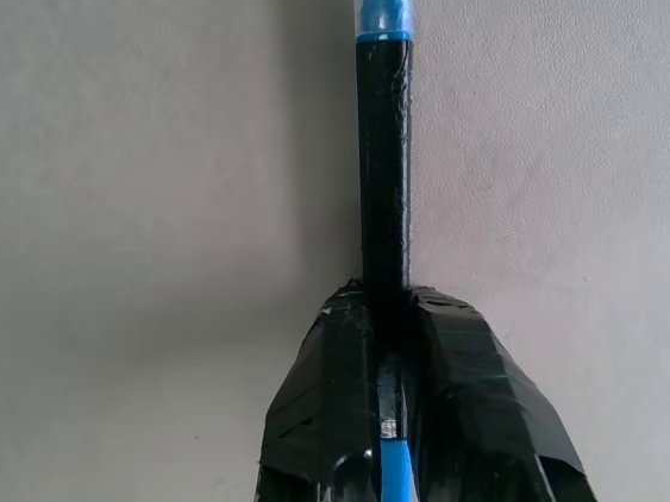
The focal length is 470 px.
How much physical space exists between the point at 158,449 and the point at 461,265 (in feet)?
0.27

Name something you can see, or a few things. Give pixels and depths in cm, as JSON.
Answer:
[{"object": "black-barrelled pen", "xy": [383, 168], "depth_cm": 8.1}]

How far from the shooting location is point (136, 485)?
0.11m

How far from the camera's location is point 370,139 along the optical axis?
8.1 cm

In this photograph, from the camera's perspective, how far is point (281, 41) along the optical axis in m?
0.09

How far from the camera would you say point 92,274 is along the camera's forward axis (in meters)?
0.10

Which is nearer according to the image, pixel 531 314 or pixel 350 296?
pixel 350 296

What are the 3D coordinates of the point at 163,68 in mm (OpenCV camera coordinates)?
(-32, -34, 87)

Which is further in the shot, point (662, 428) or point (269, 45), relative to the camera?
point (662, 428)

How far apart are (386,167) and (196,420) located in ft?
0.23

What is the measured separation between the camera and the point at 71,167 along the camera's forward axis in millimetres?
91

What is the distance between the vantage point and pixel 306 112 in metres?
0.09

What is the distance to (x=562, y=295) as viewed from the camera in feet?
0.36

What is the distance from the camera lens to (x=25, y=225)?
0.305ft

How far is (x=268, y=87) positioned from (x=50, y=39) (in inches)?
1.55

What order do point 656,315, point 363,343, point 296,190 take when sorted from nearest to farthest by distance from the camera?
1. point 363,343
2. point 296,190
3. point 656,315

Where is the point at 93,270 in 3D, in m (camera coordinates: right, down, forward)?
(-0.050, 0.004, 0.096)

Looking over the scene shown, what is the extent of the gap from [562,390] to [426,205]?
6.3 cm
